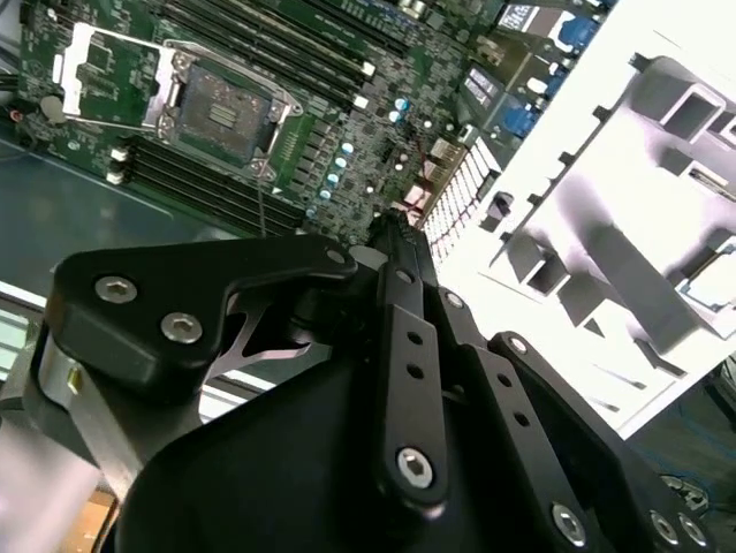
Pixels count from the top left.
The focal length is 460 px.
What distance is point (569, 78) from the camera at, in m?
0.17
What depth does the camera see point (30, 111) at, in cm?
33
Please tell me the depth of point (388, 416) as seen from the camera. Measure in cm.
7
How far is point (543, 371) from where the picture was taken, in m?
0.11
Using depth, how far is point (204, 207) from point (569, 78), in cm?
29
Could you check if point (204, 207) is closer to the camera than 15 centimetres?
no
